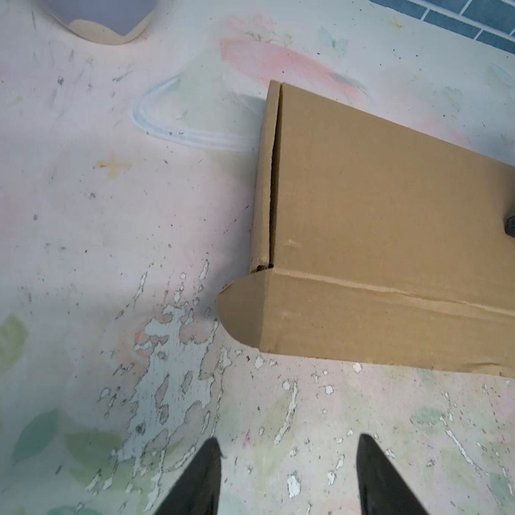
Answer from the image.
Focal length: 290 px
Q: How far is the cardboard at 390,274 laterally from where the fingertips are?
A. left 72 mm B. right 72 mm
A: B. right 72 mm
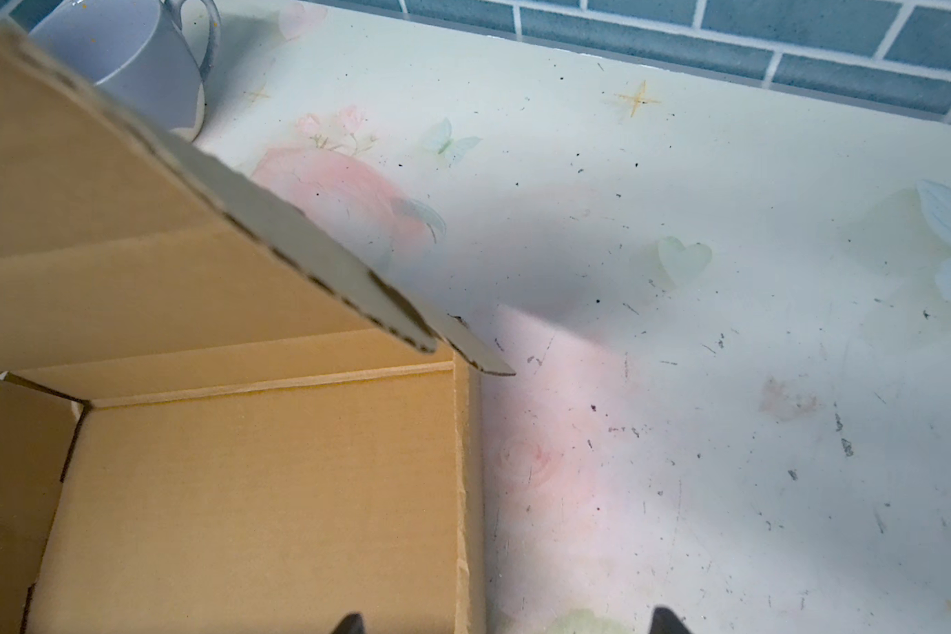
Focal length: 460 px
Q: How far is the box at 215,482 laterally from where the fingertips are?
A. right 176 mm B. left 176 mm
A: B. left 176 mm
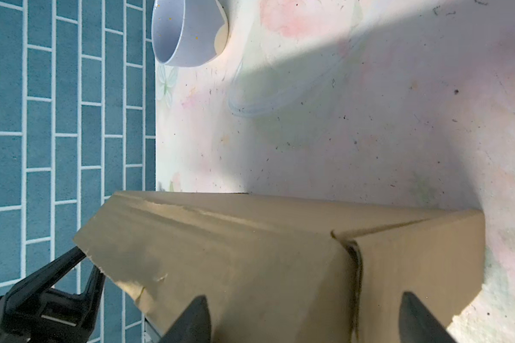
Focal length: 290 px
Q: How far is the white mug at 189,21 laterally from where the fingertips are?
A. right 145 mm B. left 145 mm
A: B. left 145 mm
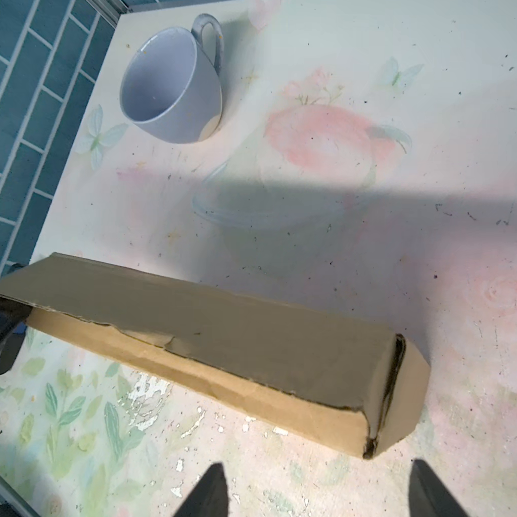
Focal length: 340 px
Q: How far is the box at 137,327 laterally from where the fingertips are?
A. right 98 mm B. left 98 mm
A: B. left 98 mm
